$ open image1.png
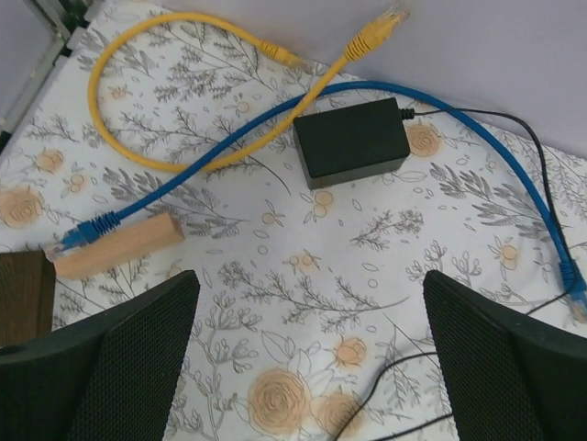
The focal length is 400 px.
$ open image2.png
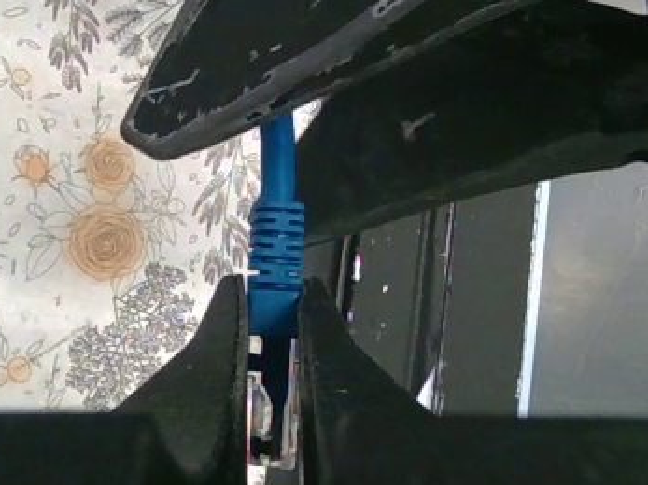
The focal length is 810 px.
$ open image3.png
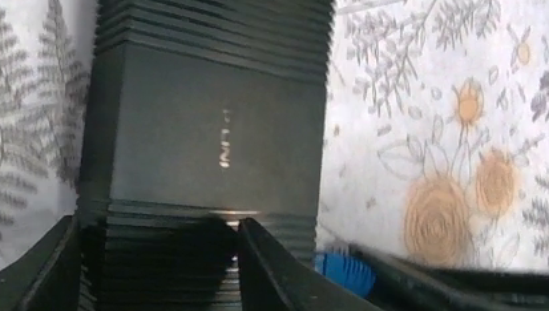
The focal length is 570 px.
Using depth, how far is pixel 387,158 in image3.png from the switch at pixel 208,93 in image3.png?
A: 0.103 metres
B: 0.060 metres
A
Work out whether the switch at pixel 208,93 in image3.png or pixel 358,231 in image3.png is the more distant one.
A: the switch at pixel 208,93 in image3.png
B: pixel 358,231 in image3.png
B
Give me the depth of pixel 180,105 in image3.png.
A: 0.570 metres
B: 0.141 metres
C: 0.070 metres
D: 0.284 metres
B
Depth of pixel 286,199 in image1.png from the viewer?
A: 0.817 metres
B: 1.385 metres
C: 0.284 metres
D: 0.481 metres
C
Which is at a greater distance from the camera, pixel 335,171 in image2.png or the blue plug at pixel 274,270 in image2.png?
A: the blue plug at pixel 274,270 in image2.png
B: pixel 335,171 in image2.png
B
